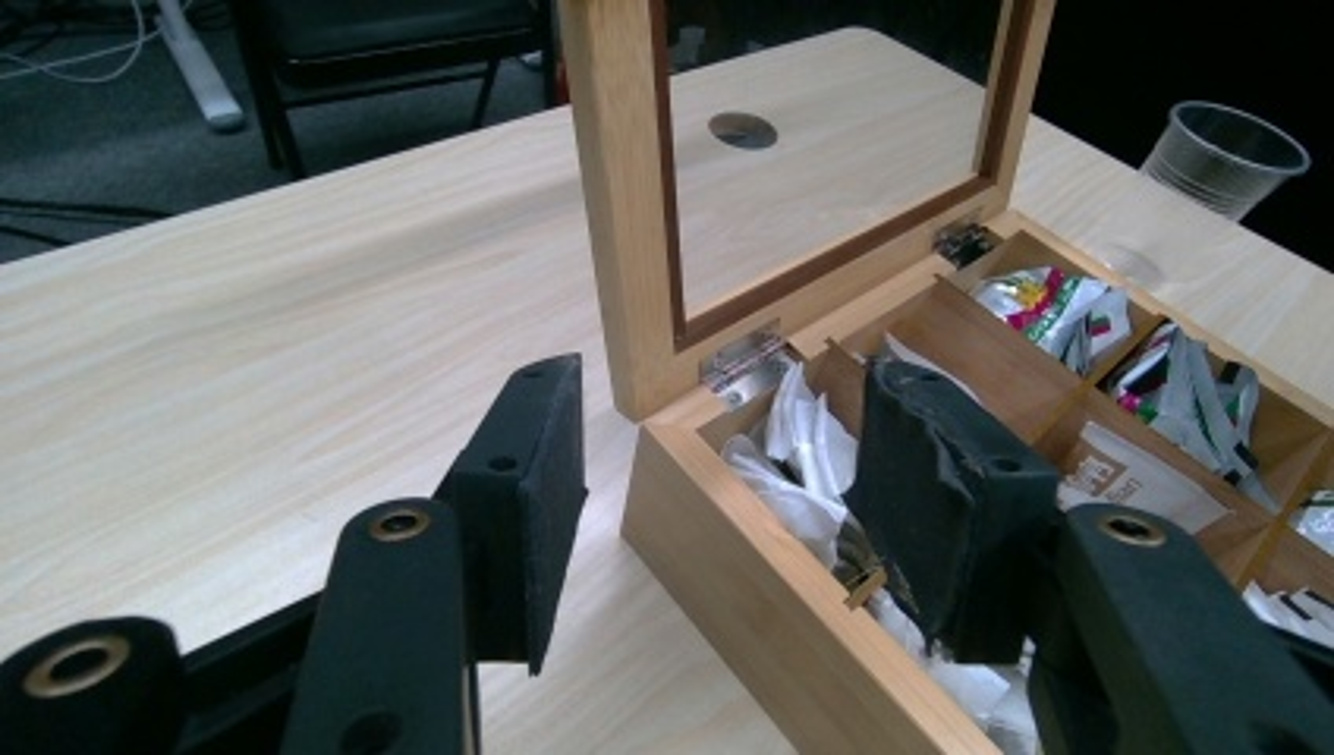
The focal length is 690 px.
Question: Which is longer, physically speaking: the lid hinge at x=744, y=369 or the cup?
Answer: The cup.

Question: in the image, relative to the lid hinge, is the cup left or right?
Answer: Right.

Question: Considering only the image's vertical axis, to reach the cup, which way does the lid hinge need to move?
Answer: Up.

Question: Would carrying the cup to the lid hinge move it farther from the camera or closer to the camera?
Answer: Closer.

